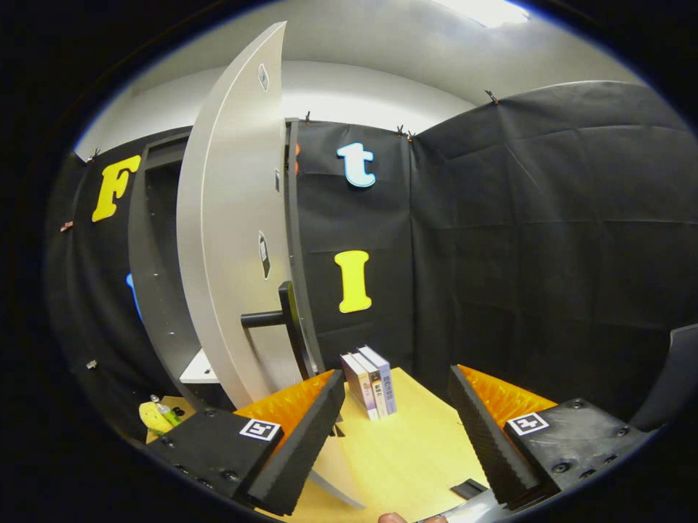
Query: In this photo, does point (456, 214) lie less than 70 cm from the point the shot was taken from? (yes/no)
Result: no
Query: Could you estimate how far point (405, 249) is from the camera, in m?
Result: 1.205 m
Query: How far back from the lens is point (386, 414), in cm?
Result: 59.3 cm
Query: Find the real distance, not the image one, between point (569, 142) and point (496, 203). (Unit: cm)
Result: 43.6 cm
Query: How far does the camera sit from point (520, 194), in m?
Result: 0.682 m
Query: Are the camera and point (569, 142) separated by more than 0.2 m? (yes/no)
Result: yes
